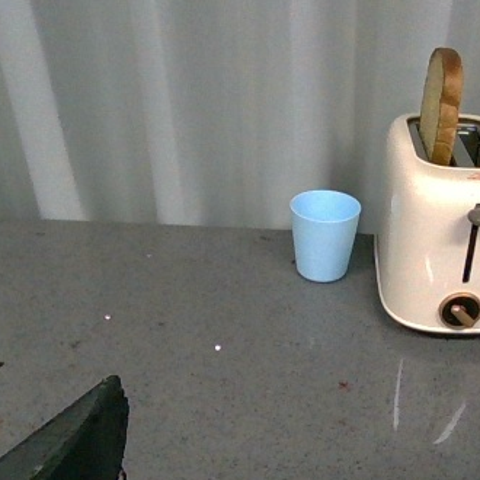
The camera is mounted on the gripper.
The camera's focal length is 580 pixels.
the cream toaster at pixel 457,227 offset from the fingertips along pointing direction: 37.9 cm
lateral gap from the fingertips to the cream toaster at pixel 457,227: 11.7 cm to the right
